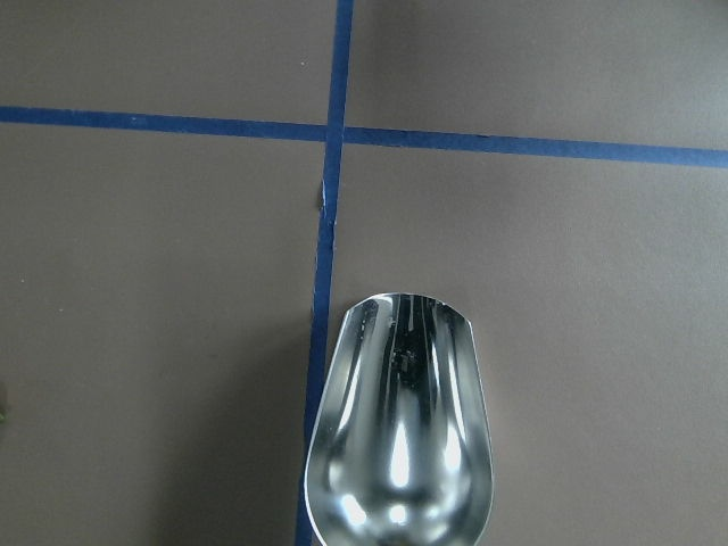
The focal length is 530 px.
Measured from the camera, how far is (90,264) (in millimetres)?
321

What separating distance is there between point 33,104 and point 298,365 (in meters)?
0.230

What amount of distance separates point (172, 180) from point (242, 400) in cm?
14.1

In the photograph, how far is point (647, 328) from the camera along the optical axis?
1.025 ft

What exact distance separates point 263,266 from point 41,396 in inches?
6.19

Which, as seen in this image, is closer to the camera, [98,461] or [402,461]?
[402,461]

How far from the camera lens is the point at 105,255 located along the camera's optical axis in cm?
32.1

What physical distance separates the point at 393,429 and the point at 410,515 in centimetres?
4.8

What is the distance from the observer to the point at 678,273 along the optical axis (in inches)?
12.31

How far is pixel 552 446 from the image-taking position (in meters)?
0.312

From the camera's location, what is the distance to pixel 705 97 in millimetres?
314

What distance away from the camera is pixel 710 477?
31.0cm

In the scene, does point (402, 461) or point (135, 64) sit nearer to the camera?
point (402, 461)

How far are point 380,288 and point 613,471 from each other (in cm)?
17.6

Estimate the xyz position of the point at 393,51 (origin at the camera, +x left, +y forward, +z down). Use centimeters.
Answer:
(-1.7, 31.9, -13.3)

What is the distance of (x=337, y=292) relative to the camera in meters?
0.317

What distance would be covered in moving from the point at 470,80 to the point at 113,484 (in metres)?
0.326

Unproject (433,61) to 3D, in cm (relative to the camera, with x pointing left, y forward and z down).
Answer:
(-4.1, 31.8, -12.7)

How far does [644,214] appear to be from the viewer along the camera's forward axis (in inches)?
12.36

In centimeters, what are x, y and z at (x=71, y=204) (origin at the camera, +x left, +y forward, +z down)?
(18.0, 32.2, -4.1)
